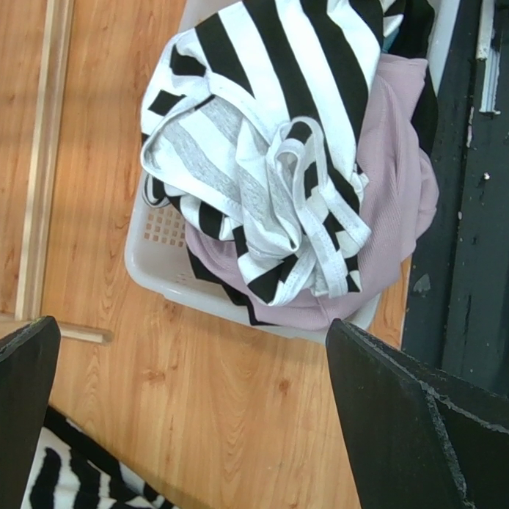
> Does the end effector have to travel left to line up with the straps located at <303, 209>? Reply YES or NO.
NO
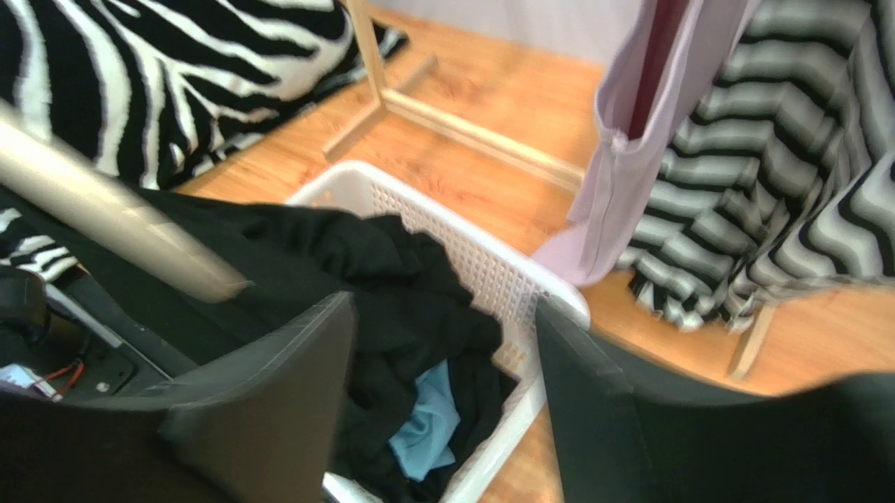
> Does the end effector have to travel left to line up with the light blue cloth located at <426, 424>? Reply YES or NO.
YES
